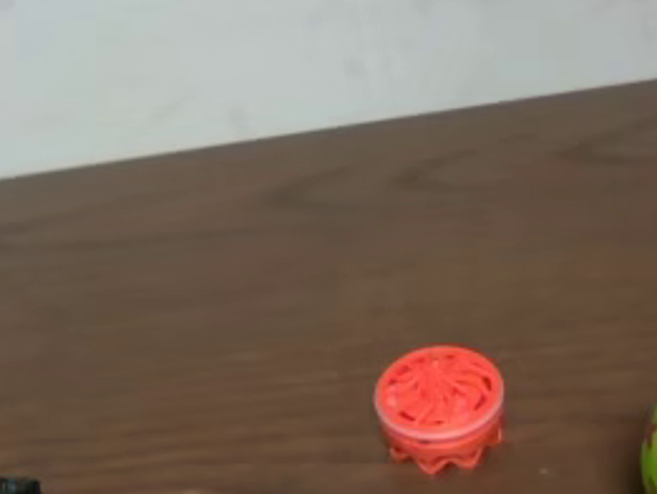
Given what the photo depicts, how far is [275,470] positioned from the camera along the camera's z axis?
13.25 inches

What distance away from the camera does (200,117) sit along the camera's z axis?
0.605 meters

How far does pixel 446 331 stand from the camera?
0.389 meters

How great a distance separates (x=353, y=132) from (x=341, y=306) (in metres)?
0.209

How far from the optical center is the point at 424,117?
0.600 metres

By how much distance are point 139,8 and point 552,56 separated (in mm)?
290

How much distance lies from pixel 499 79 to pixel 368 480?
362 millimetres

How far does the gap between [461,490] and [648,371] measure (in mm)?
101

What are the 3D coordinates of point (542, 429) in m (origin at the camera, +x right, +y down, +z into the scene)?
(0.087, 0.074, 0.325)

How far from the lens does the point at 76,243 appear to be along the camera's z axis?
52.6 cm

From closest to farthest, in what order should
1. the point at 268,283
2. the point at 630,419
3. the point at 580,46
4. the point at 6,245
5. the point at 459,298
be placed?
1. the point at 630,419
2. the point at 459,298
3. the point at 268,283
4. the point at 6,245
5. the point at 580,46

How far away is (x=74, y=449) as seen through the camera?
369 mm

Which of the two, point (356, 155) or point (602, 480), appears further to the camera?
point (356, 155)

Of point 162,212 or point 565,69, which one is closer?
point 162,212

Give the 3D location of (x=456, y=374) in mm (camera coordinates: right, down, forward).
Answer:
(52, 51, 326)

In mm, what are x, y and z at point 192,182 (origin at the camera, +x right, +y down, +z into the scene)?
(-90, -44, 571)

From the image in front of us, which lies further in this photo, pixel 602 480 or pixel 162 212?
pixel 162 212

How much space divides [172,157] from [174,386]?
0.853ft

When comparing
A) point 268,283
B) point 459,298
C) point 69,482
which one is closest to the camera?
point 69,482

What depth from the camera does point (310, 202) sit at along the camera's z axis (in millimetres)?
519

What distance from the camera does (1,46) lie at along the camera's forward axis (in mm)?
576

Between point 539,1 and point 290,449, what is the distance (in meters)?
0.375

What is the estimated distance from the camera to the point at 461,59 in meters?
0.583
